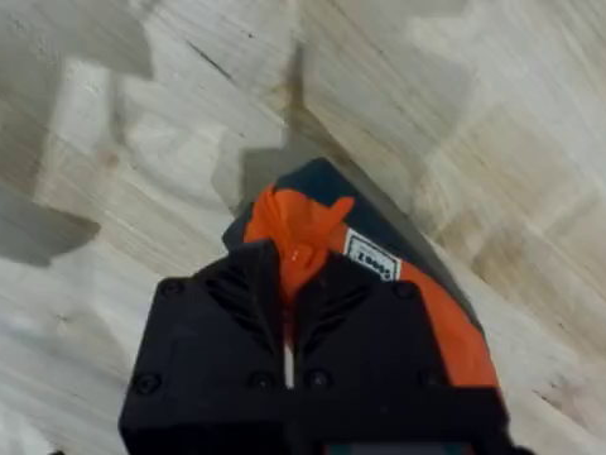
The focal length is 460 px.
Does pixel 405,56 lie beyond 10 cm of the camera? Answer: Yes
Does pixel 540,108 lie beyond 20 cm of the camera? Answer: Yes
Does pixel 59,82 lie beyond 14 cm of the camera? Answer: Yes
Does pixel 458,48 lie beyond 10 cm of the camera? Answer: Yes
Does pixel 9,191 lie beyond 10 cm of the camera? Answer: Yes
